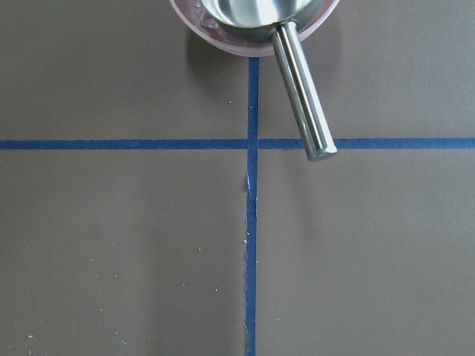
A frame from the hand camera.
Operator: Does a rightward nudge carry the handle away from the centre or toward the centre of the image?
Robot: Away from the centre
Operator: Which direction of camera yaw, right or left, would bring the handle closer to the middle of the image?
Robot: Right
